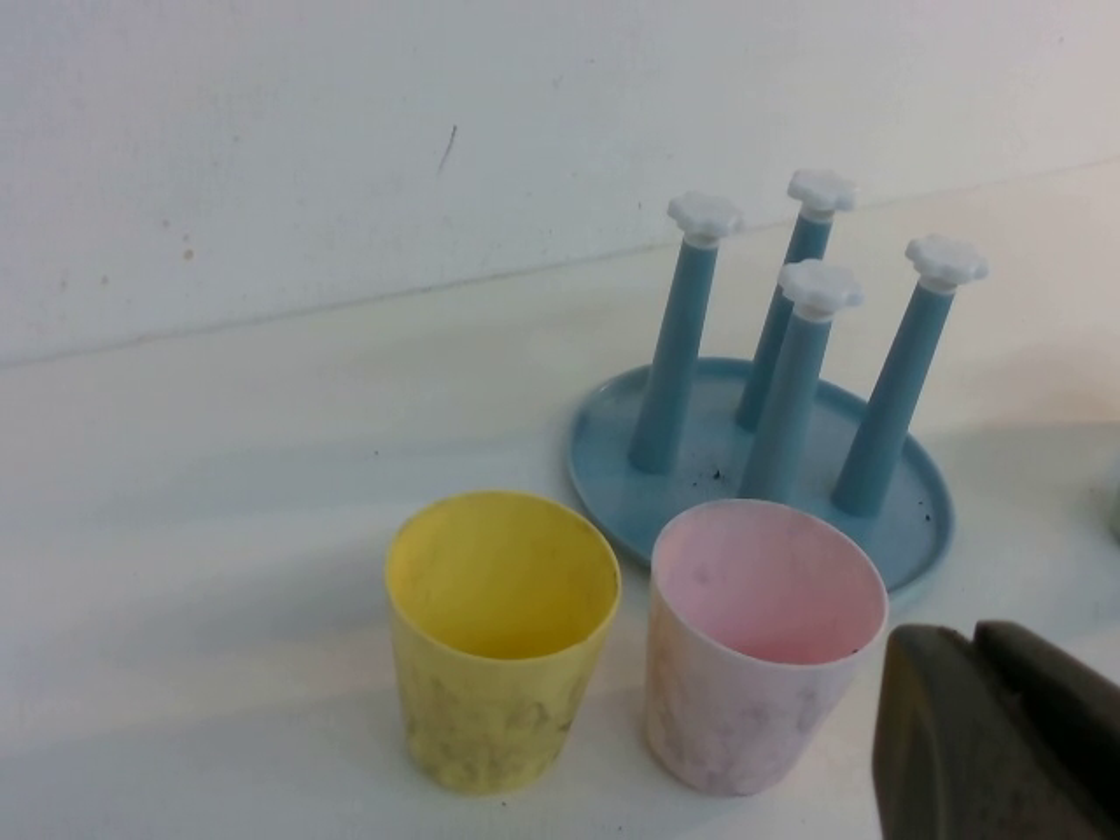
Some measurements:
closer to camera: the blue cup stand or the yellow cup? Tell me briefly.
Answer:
That would be the yellow cup.
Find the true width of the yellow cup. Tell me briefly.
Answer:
6.7 centimetres or so.
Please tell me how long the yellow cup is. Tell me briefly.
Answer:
It measures roughly 10.0 centimetres.
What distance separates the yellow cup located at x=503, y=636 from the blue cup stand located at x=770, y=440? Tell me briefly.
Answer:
Around 15.6 centimetres.
